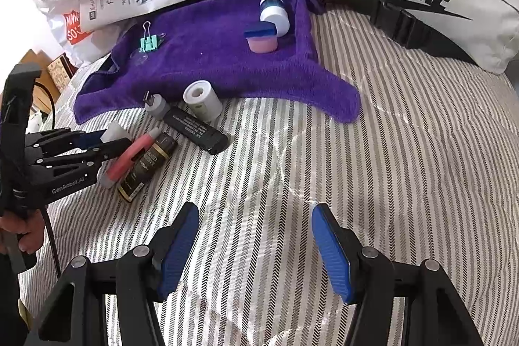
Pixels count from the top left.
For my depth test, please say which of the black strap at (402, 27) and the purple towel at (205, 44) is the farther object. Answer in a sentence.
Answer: Depth comparison of the black strap at (402, 27) and the purple towel at (205, 44): the farther is the purple towel.
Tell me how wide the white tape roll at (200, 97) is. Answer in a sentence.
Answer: The real width of the white tape roll at (200, 97) is roughly 2.7 cm.
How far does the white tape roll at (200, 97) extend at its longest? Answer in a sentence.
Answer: The estimate for the length of the white tape roll at (200, 97) is 4.1 cm.
